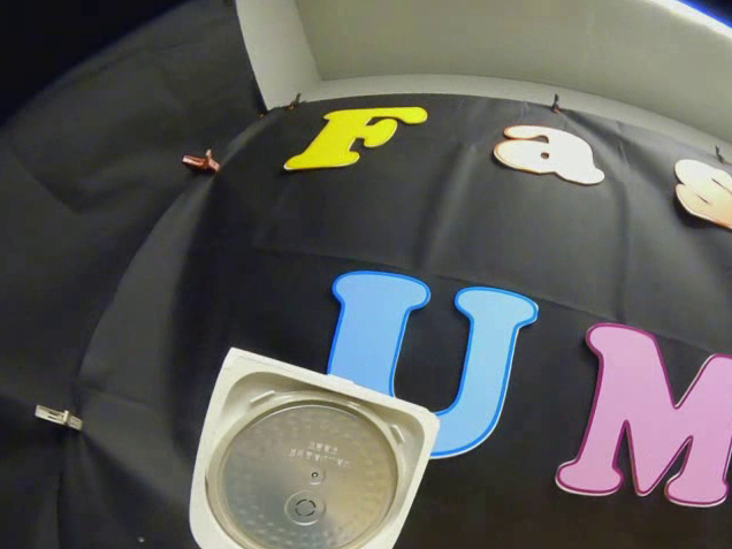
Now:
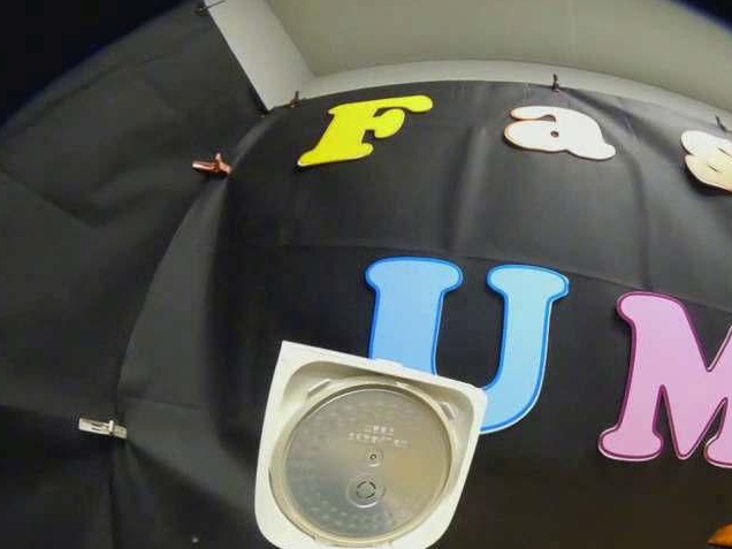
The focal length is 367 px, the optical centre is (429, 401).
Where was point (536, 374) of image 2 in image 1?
[497, 401]
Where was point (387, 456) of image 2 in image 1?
[329, 475]
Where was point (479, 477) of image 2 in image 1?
[426, 502]
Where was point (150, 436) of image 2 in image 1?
[104, 430]
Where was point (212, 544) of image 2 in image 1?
[158, 546]
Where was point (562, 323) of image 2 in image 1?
[527, 351]
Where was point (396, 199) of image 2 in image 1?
[375, 211]
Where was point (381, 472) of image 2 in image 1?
[322, 491]
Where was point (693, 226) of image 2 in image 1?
[675, 257]
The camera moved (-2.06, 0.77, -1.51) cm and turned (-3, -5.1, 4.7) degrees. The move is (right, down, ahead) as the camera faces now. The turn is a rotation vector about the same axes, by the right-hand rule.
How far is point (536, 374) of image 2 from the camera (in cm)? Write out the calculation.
Same point in image 1: (497, 401)
Lens distortion: small
Corrected for the turn = (497, 401) rotated by (3, 5.1, -4.7) degrees = (531, 375)
Shift in x = 531 - 536 = -5 px, too small to triangulate
Depth ≈ 55.5 cm
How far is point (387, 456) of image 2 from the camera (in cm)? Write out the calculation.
Same point in image 1: (329, 475)
Lens distortion: too large to triangulate
Depth ≈ 40.8 cm
